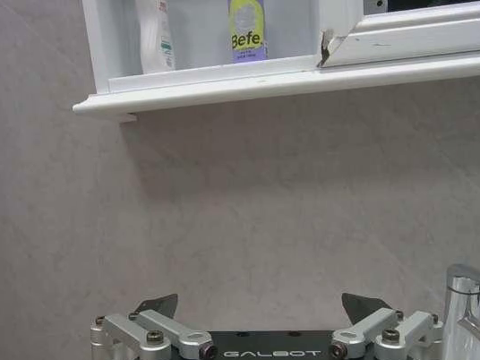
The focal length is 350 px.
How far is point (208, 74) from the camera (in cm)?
41.0
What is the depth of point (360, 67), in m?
0.387
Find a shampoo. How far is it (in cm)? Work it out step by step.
Location: (247, 31)
Edge pixels: (230, 31), (264, 29)
Span in pixels = sqrt((264 - 230)**2 + (31 - 29)**2) = 34 px
Physical span ~ 4.2 cm
Distance from the camera = focal length * physical span / span in pixels = 350 * 4.2 / 34 = 43.2 cm
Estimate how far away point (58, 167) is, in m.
0.545
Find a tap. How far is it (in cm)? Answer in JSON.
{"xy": [470, 329], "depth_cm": 43.7}
